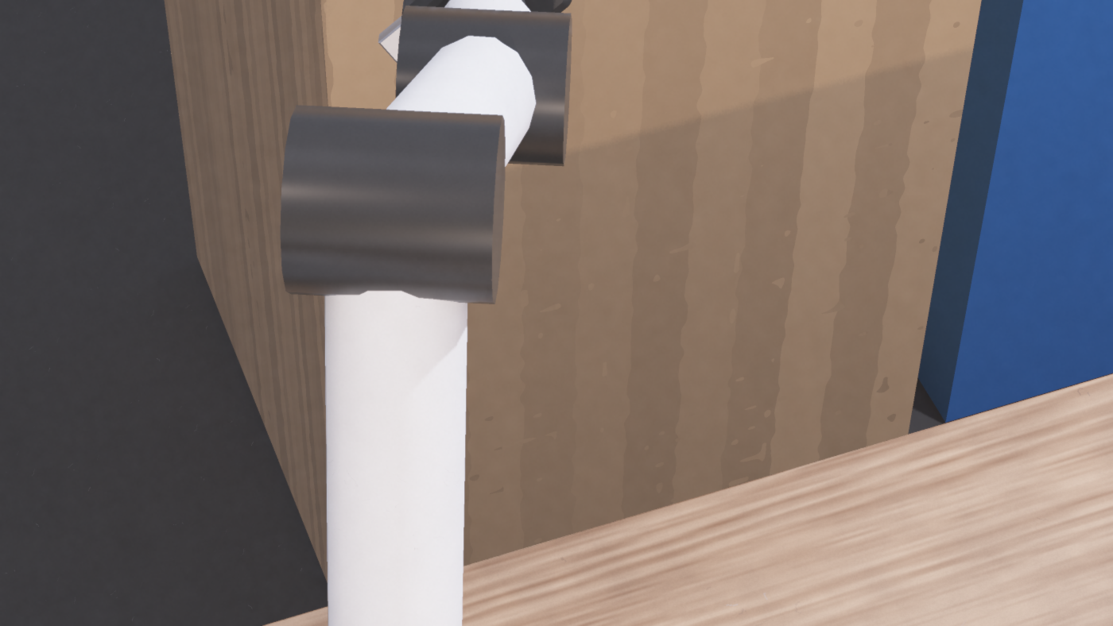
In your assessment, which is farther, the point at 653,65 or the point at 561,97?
the point at 653,65

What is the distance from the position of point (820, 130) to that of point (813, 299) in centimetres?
19.6

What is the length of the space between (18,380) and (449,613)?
159.6 centimetres

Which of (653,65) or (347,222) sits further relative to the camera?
(653,65)

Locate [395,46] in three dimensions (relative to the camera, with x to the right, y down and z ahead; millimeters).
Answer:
(-86, -142, 1427)

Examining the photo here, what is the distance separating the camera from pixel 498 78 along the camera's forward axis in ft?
3.818

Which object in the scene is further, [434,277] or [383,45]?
[383,45]

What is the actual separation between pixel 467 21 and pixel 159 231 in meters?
1.540

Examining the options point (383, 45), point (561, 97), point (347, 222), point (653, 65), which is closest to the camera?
point (347, 222)

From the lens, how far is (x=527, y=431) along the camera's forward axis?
217.9cm

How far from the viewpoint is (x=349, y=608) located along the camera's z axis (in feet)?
3.516

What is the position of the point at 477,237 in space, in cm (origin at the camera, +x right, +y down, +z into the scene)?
(-2.9, -2.7, 97.9)

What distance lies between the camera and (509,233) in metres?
2.000

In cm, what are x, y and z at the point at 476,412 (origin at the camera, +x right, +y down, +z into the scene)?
(-6.4, 7.9, 213.7)

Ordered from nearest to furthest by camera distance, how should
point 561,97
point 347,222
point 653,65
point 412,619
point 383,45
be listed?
point 347,222 → point 412,619 → point 561,97 → point 383,45 → point 653,65

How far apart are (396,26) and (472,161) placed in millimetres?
459

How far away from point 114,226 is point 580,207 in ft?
2.856

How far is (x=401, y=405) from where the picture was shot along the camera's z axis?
1.022 meters

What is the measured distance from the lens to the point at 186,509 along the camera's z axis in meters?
2.496

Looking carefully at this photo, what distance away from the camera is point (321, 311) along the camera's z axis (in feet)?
6.836

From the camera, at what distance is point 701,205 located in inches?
80.97

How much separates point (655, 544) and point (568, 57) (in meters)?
0.260

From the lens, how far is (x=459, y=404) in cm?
104.3
